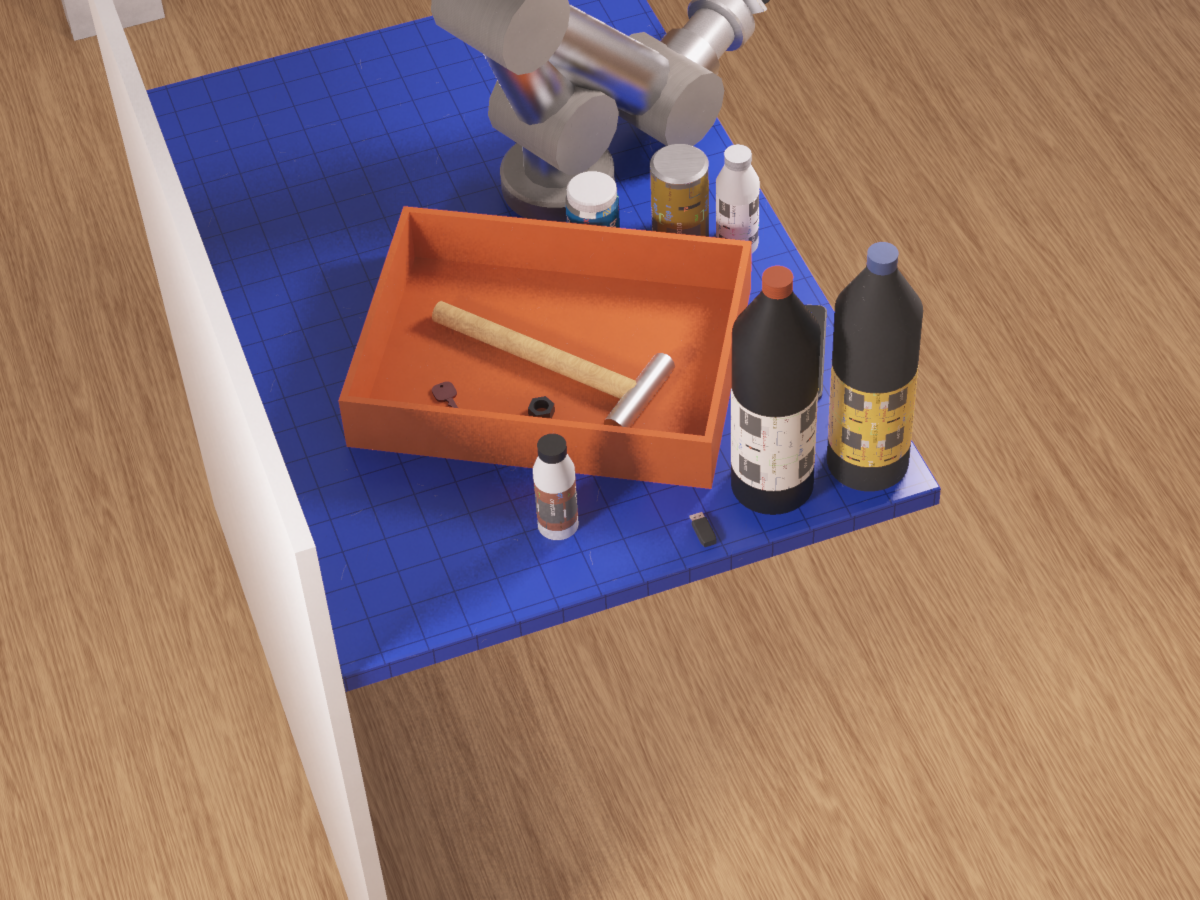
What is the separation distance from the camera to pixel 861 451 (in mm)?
2514

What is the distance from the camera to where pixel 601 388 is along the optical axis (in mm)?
2648

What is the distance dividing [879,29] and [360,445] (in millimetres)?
1981

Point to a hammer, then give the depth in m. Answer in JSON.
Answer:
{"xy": [566, 363], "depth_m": 2.661}

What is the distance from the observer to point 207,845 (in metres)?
3.255

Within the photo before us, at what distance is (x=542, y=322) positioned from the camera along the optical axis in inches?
107.67

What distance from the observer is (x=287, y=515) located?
2.282 metres

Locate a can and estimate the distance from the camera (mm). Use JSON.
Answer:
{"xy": [680, 190], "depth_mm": 2714}

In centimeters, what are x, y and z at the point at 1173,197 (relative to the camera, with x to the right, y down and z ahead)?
(94.5, -41.6, 399.3)

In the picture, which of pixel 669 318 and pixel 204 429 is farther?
pixel 204 429

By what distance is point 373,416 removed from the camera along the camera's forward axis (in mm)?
2581

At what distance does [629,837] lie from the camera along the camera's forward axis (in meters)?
3.238

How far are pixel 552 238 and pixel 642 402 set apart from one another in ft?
0.806

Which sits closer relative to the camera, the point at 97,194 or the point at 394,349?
the point at 394,349

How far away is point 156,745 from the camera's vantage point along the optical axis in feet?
11.032

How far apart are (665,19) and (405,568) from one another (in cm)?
205.3

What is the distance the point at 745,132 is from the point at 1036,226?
527 millimetres

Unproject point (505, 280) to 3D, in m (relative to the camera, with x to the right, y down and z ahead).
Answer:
(-0.108, -0.195, 2.780)

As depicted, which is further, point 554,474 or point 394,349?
point 394,349
